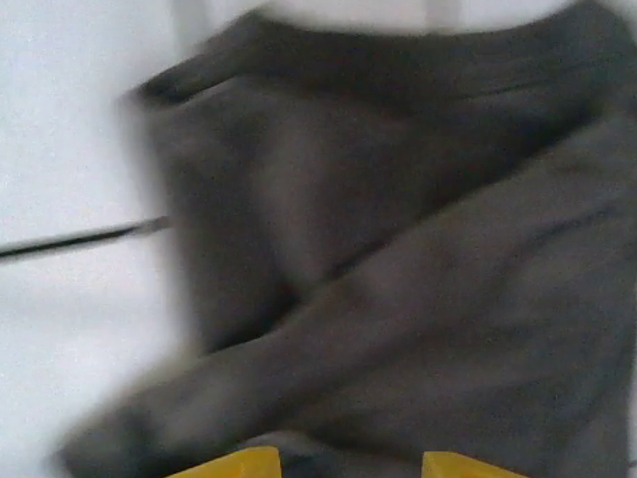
- pixel (4, 456) range from camera: 0.166 meters
- est. distance pixel (286, 46) to pixel (577, 327): 0.183 meters
- farther from viewpoint pixel (440, 377) vs pixel (254, 440): Pixel (440, 377)
- sensor-to-pixel (462, 216) distance: 0.214 meters
- range to pixel (346, 304): 0.195 meters
